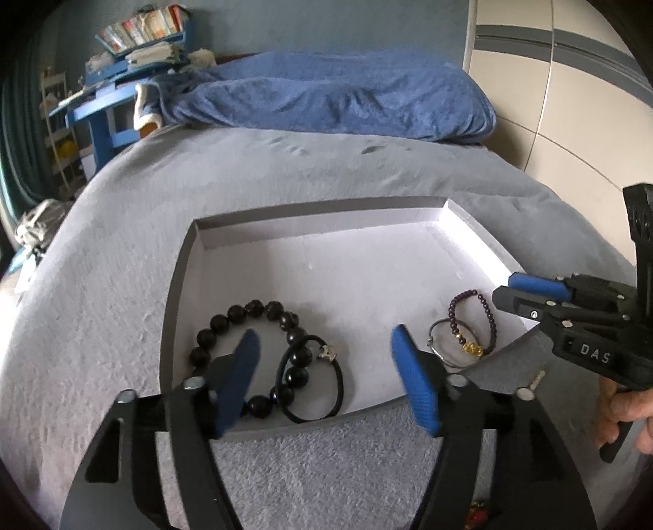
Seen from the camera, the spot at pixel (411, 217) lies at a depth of 28 cm.
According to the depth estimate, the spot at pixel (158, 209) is 29 cm from the camera.
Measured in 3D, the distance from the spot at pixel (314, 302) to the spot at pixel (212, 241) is 12 cm.
